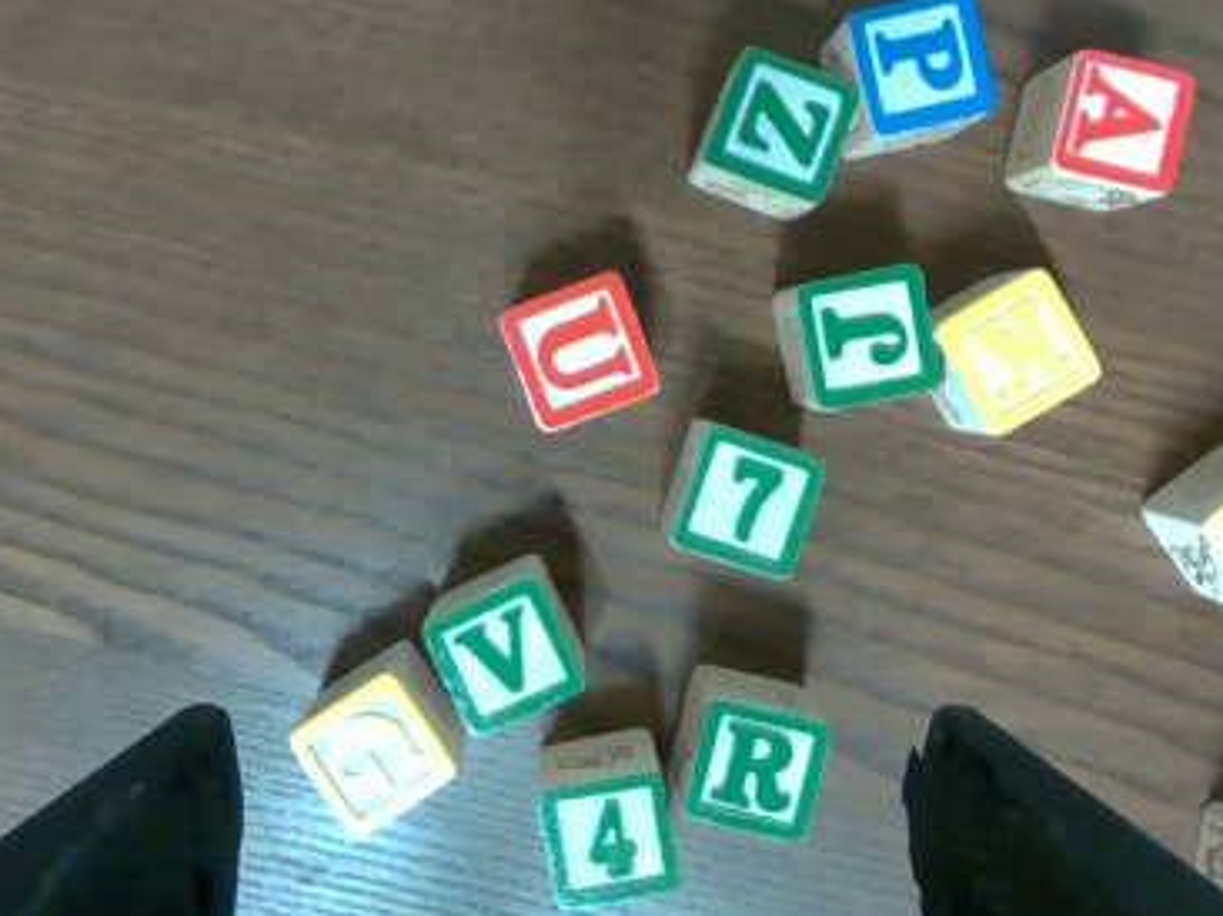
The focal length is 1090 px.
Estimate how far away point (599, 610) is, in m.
0.286
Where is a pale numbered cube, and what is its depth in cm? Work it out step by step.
Pixel: (375, 740)
Edges: (339, 679), (420, 801)
Apparent size = sqrt((420 - 339)**2 + (801 - 679)**2) = 146 px
Real size ~ 3.5 cm
Depth = focal length * real size / apparent size = 1090 * 3.5 / 146 = 26.1 cm
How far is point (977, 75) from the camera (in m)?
0.252
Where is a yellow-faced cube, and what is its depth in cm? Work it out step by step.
Pixel: (1020, 366)
Edges: (967, 291), (1037, 417)
Apparent size = sqrt((1037 - 967)**2 + (417 - 291)**2) = 144 px
Real size ~ 3.4 cm
Depth = focal length * real size / apparent size = 1090 * 3.4 / 144 = 25.7 cm
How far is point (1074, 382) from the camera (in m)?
0.254
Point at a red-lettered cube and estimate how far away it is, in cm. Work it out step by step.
Pixel: (576, 346)
Edges: (558, 293), (601, 412)
Apparent size = sqrt((601 - 558)**2 + (412 - 293)**2) = 127 px
Real size ~ 3.0 cm
Depth = focal length * real size / apparent size = 1090 * 3.0 / 127 = 25.7 cm
